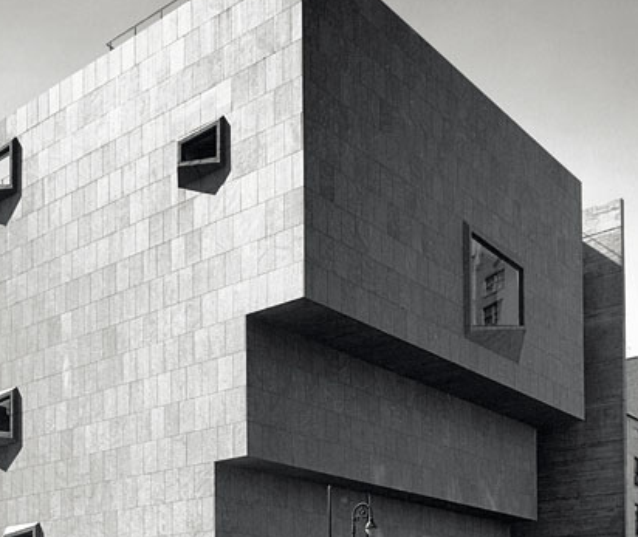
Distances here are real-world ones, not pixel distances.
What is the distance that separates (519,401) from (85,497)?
26.4m

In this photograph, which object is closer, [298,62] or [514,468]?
[298,62]

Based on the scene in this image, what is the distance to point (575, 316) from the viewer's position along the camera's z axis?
260ft

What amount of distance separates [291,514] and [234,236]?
529 inches

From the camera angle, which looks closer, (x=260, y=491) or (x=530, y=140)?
(x=260, y=491)

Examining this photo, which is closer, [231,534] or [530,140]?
[231,534]

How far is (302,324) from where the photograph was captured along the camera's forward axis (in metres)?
56.5

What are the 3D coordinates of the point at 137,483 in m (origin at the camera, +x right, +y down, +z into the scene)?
(-8.29, 9.81, 57.80)

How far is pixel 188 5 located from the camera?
5938cm

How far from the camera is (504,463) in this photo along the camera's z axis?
7592 cm

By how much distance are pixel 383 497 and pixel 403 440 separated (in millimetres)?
3254

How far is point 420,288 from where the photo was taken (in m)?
61.9

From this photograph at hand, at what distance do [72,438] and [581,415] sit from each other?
109 ft

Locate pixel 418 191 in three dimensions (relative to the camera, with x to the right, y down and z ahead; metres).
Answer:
(4.80, -3.72, 62.61)

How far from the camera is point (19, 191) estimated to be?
6651 centimetres

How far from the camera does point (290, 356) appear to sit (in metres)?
57.3

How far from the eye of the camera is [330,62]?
56.3 m

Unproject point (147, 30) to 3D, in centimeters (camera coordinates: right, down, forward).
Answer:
(-814, -1133, 6118)

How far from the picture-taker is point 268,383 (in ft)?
182

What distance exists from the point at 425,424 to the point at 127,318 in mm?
17602

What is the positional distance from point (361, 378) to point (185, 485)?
36.9ft
